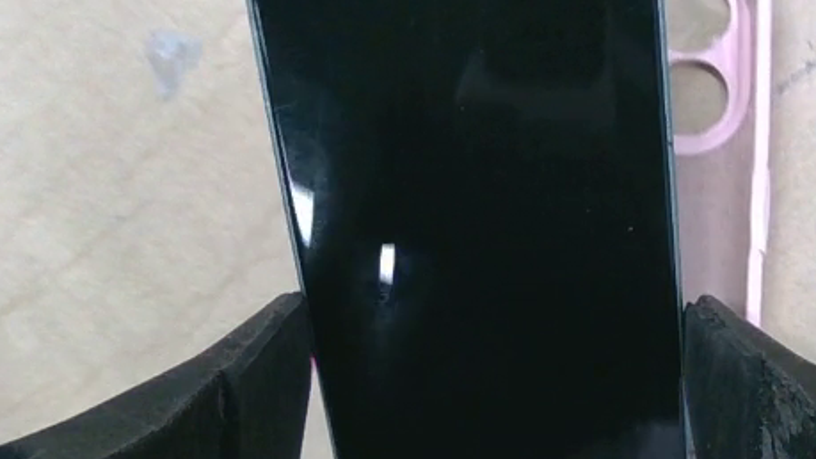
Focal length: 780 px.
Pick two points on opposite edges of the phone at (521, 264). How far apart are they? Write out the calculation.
Physical size ≈ 6.7 cm
Edge pixels: (303, 287), (676, 248)
Size in the image = sqrt((676 - 303)^2 + (287 - 248)^2) = 375 px
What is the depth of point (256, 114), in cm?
19.5
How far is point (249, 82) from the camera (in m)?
0.20
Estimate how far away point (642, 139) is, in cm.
12.9
